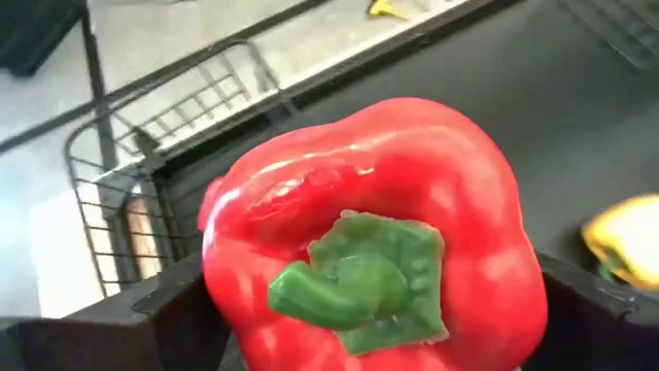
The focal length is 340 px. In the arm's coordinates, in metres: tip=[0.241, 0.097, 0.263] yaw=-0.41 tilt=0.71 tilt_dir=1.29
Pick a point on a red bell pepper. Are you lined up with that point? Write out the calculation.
Red bell pepper: at (391, 196)
Going straight down, the gripper lands at: (363, 248)
Gap right in the picture: about 0.006 m
Gap up in the picture: about 0.003 m
Picture right, in the arm's axes = (cos(yaw), sin(yaw)) = (cos(-0.41), sin(-0.41)) = (0.917, -0.399)
Picture up, in the arm's axes = (-sin(yaw), cos(yaw)) = (0.399, 0.917)
Move = gap right * picture right + gap up * picture up = 0.006 * (0.917, -0.399) + 0.003 * (0.399, 0.917) = (0.007, 0.000) m
New position = tip + move = (0.241, 0.097) + (0.007, 0.000) = (0.248, 0.097) m
Length of the move = sqrt(0.007^2 + 0.000^2) = 0.007 m
Lined up (within 0.02 m)? 0.007 < 0.02, so yes
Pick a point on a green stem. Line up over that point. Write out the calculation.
Green stem: at (355, 278)
Going straight down, the gripper lands at: (363, 248)
Gap right in the picture: about -0.001 m
Gap up in the picture: about -0.013 m
Picture right, in the arm's axes = (cos(yaw), sin(yaw)) = (cos(-0.41), sin(-0.41)) = (0.917, -0.399)
Picture up, in the arm's axes = (-sin(yaw), cos(yaw)) = (0.399, 0.917)
Move = gap right * picture right + gap up * picture up = -0.001 * (0.917, -0.399) + (-0.013) * (0.399, 0.917) = (-0.006, -0.012) m
New position = tip + move = (0.241, 0.097) + (-0.006, -0.012) = (0.235, 0.085) m
Length of the move = sqrt((-0.006)^2 + (-0.012)^2) = 0.013 m
Lined up before the move (within 0.02 m)? 0.013 < 0.02, so yes
